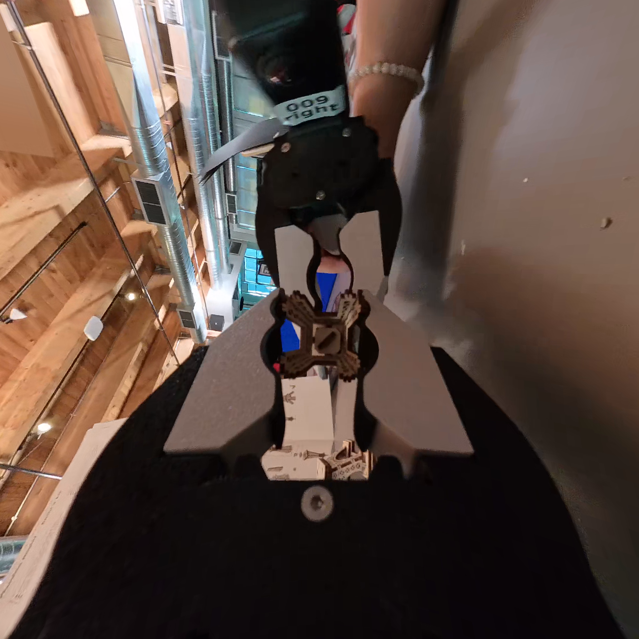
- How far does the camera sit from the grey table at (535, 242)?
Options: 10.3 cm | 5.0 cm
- 10.3 cm
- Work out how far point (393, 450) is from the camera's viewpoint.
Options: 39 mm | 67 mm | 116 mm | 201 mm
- 67 mm
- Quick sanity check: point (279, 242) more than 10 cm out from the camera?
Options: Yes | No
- Yes
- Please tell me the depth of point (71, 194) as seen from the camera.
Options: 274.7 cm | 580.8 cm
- 274.7 cm
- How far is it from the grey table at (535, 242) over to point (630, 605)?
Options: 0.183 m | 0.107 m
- 0.107 m
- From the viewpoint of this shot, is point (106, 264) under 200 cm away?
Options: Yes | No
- No
